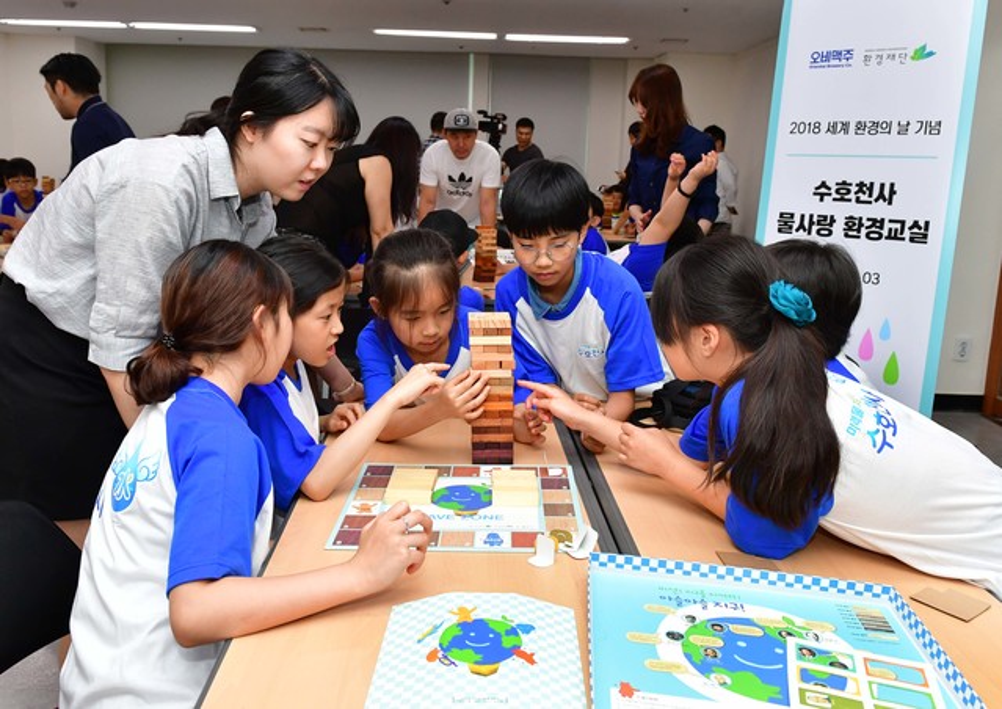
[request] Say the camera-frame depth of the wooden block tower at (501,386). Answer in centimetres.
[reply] Around 211.3 centimetres
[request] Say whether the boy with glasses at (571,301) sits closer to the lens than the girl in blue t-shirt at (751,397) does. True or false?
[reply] False
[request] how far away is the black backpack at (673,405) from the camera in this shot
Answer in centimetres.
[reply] Around 248.9 centimetres
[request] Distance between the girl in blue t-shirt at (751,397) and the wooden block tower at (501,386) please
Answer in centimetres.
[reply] Around 48.8 centimetres
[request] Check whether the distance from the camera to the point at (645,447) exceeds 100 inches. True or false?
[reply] False
